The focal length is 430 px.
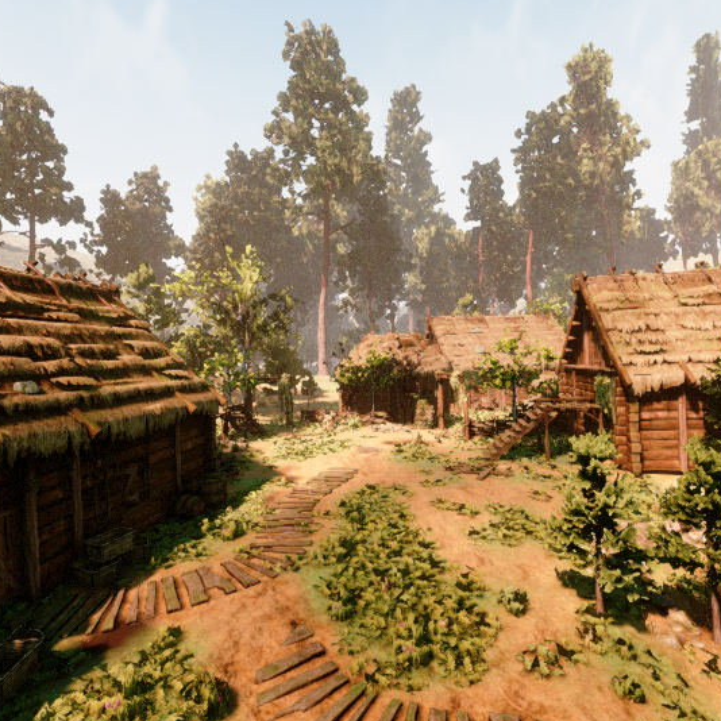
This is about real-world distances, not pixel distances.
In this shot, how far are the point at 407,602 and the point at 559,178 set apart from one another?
8248cm

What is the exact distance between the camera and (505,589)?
8.95 metres

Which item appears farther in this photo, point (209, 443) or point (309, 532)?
point (209, 443)

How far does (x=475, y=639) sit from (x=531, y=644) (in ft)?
3.18

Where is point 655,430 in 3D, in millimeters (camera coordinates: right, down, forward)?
(11006, 2599, 15842)

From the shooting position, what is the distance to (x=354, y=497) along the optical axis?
48.3 feet

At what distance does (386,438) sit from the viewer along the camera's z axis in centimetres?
2459

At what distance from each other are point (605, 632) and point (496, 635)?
2.08 metres

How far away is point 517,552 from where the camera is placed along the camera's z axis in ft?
36.4

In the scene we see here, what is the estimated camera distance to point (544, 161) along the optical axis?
70.3 meters

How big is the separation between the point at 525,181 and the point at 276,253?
43.1m

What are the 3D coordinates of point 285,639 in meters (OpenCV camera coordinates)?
(-1.36, 5.11, 7.95)

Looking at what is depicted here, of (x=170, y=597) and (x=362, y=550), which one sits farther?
(x=362, y=550)

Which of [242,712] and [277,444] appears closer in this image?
[242,712]

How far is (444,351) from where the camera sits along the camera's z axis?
3594 cm

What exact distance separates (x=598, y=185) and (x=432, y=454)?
76174 mm

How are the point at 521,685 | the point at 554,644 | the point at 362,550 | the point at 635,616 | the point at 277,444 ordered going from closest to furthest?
the point at 521,685
the point at 554,644
the point at 635,616
the point at 362,550
the point at 277,444

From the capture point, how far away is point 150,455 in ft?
42.7

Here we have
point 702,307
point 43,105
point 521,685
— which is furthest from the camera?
point 43,105

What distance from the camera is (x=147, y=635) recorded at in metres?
7.82

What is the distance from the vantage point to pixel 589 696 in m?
6.72

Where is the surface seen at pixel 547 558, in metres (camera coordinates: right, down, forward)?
(4.77, 5.03, 10.87)

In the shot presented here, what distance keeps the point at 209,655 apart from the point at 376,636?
296cm
